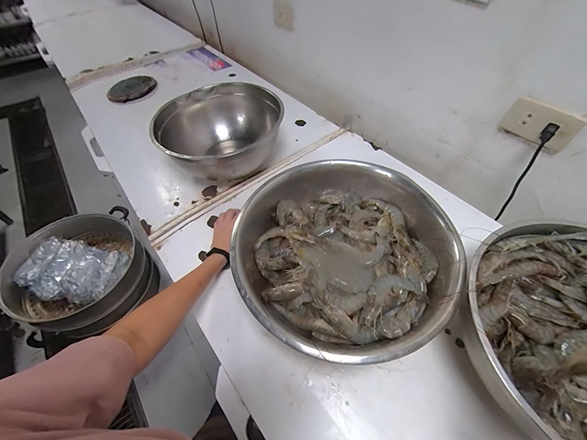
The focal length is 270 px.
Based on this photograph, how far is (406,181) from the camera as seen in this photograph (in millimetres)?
519

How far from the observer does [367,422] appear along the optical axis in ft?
1.335

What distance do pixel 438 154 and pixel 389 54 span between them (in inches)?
12.90

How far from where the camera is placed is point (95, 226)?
1.444 meters

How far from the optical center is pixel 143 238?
1.604 meters

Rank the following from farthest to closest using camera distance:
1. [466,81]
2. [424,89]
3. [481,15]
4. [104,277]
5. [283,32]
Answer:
[104,277] → [283,32] → [424,89] → [466,81] → [481,15]

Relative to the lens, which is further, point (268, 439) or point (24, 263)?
point (24, 263)

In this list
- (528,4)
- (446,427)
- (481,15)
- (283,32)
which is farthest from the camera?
(283,32)

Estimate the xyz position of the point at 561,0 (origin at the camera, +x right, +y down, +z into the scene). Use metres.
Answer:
(0.461, -0.377, 0.456)

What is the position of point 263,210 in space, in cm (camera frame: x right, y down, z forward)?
(-6.3, -2.0, 54.8)

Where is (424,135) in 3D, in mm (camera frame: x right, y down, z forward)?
(379, -244, 764)

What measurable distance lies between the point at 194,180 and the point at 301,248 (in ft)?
1.346

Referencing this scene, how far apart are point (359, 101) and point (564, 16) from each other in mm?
524

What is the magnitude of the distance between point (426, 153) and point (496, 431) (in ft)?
2.146

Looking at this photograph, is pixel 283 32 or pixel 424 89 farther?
pixel 283 32

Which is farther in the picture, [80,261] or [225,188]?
[80,261]

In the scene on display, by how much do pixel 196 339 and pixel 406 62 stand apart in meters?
1.393

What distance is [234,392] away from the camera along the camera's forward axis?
450 millimetres

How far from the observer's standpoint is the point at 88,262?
4.158 feet

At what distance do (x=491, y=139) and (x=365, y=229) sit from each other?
1.333ft

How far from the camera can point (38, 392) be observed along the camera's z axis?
0.761 feet

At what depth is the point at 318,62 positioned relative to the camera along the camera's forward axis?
100.3 cm

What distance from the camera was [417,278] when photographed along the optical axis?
42.9 centimetres
